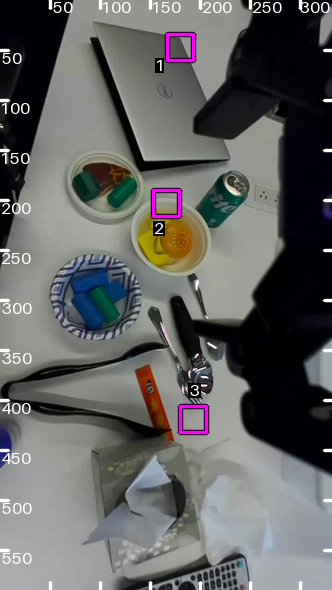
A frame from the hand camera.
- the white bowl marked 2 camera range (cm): 64.0
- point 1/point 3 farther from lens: point 1
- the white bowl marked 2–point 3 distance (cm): 39.8
